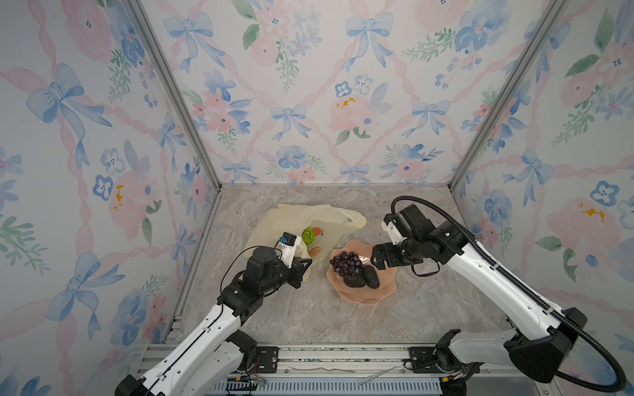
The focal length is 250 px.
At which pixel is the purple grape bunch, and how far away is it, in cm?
(349, 263), 89.7 cm
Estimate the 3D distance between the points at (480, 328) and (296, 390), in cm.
62.8
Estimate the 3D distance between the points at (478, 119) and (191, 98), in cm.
114.8
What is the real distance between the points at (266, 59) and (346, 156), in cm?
51.7
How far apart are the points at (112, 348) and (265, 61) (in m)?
0.962
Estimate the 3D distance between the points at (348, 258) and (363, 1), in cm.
82.5
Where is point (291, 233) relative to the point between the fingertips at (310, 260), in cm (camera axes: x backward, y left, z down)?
7.8, 4.9, -8.9
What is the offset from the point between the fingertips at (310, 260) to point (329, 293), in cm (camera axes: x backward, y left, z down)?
-12.7, -6.2, 14.6
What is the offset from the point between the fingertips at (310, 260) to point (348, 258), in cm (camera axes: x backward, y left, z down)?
-15.2, -13.5, 2.3
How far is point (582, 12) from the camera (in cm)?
66.5
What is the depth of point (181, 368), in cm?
43.8
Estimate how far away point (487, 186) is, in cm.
104.2
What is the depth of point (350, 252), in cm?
93.2
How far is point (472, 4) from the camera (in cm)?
73.7
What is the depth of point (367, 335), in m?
0.810
